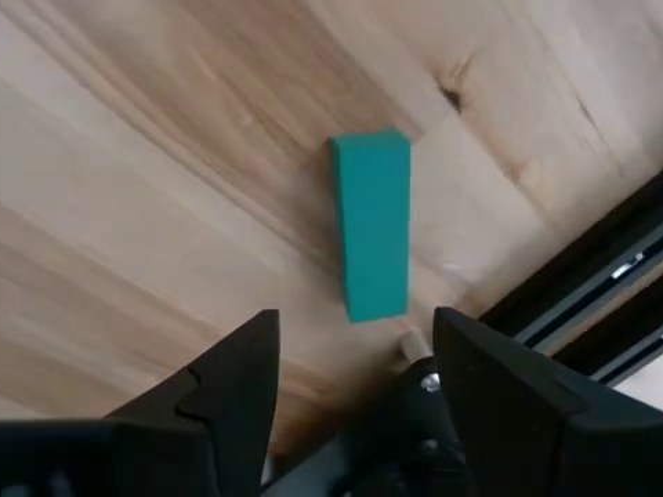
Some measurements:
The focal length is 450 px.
Q: checking depth order, the surface at (28,89) or the surface at (484,420) nearer the camera? Answer in JSON.
A: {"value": "surface at (484,420)"}
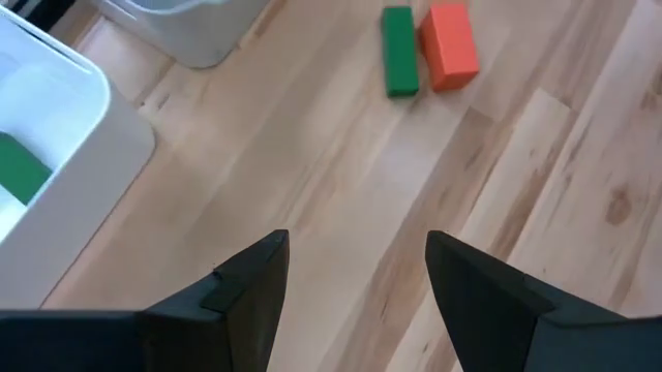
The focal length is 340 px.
Q: checking depth order, the surface at (453,311) or the surface at (635,184) nearer the camera? Answer in JSON.
A: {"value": "surface at (453,311)"}
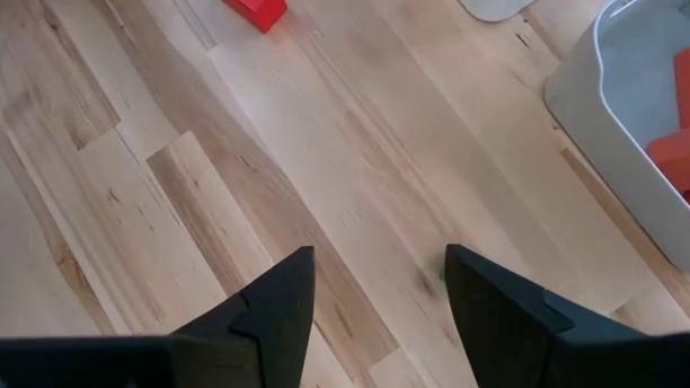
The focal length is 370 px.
Q: checking depth order, the surface at (582,213) or the surface at (122,60) nearer the camera? Answer in JSON.
A: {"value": "surface at (582,213)"}
